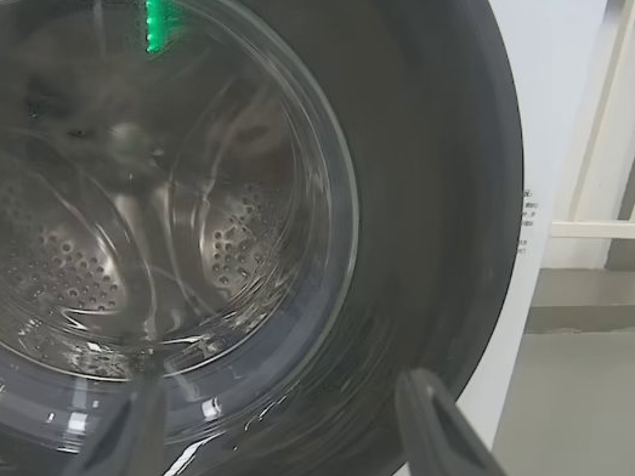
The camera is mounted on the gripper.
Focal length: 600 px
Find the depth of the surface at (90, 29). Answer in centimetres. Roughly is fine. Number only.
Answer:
32
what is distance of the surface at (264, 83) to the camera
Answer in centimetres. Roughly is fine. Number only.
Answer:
34
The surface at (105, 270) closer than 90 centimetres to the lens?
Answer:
Yep.
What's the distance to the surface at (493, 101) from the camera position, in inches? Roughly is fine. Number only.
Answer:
13
